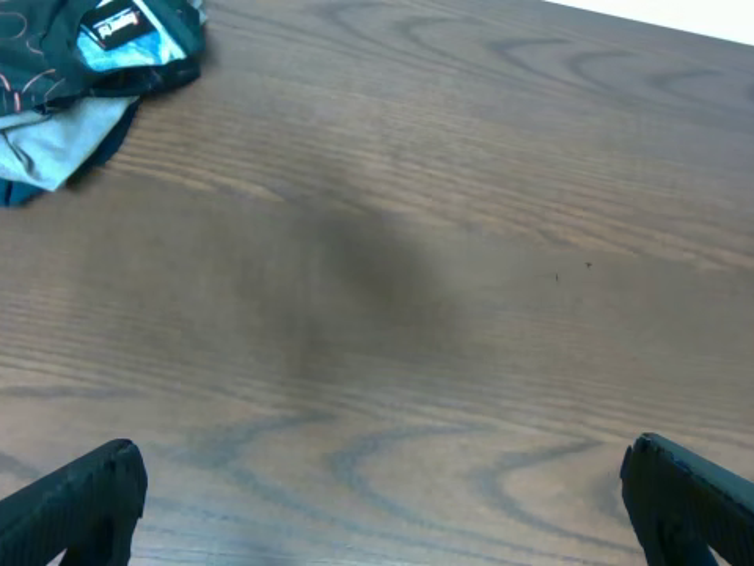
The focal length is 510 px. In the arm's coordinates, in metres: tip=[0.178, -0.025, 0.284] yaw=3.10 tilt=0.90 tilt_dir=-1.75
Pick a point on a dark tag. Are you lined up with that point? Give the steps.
Dark tag: pixel (115, 24)
Where the gripper would land if it went straight down: (307, 504)
Gap right in the image: about -0.178 m
Gap up in the image: about 0.335 m
Image right, in the arm's axes = (cos(yaw), sin(yaw)) = (cos(3.10), sin(3.10)) = (-0.999, 0.042)
Image up, in the arm's axes = (-sin(yaw), cos(yaw)) = (-0.042, -0.999)
Move = gap right * image right + gap up * image up = -0.178 * (-0.999, 0.042) + 0.335 * (-0.042, -0.999) = (0.164, -0.342) m
Target = tip + move = (0.178, -0.025) + (0.164, -0.342) = (0.342, -0.367) m
Distance to move = sqrt(0.164^2 + (-0.342)^2) = 0.379 m
Lined up (within 0.02 m)? 0.379 >= 0.02, so no
